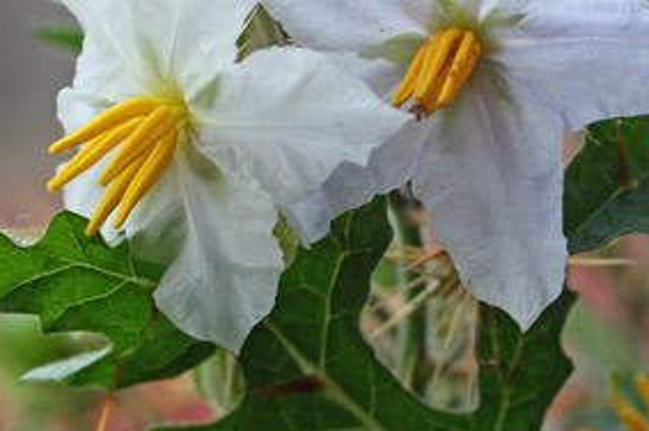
<question>Looking at this photo, what's the depth of the yellow stamen at [129, 150]?</question>
<answer>22.0 centimeters</answer>
<question>Next: overall length of the yellow stamen at [129, 150].</question>
<answer>1.3 centimeters</answer>
<question>Longest visible extent of the white petal at [496, 196]?</question>
<answer>2.1 centimeters</answer>
<question>How far off is the white petal at [496, 196] from whoever took this picture?</question>
<answer>22.1 centimeters</answer>
